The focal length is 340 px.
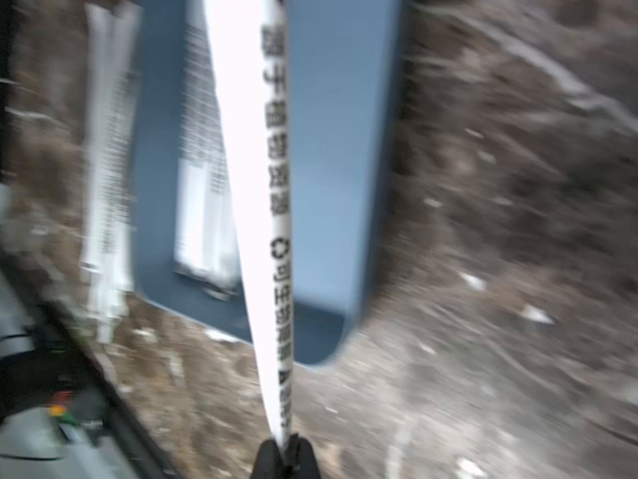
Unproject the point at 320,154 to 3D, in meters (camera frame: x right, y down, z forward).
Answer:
(-0.001, -0.048, 0.215)

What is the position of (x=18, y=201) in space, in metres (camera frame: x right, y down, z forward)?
(-0.443, -0.052, 0.462)

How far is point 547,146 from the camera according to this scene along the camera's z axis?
0.538 ft

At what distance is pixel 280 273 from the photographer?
0.217ft

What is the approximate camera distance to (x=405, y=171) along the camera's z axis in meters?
0.193

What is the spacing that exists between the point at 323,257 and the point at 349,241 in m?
0.019

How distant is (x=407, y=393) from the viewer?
0.639 feet

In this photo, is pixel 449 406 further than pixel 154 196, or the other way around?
pixel 154 196

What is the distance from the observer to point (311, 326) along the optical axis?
0.700 ft

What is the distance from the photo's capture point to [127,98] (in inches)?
11.83

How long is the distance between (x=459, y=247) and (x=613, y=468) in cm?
10.3

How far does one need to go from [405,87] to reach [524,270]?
10.3 cm

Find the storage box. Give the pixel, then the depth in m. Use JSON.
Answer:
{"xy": [342, 152], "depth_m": 0.207}

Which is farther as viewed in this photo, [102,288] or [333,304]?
[102,288]

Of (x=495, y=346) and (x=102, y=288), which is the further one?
(x=102, y=288)

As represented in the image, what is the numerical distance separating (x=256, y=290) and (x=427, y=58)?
0.542 feet

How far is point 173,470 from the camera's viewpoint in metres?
0.299

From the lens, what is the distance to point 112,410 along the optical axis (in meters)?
0.348
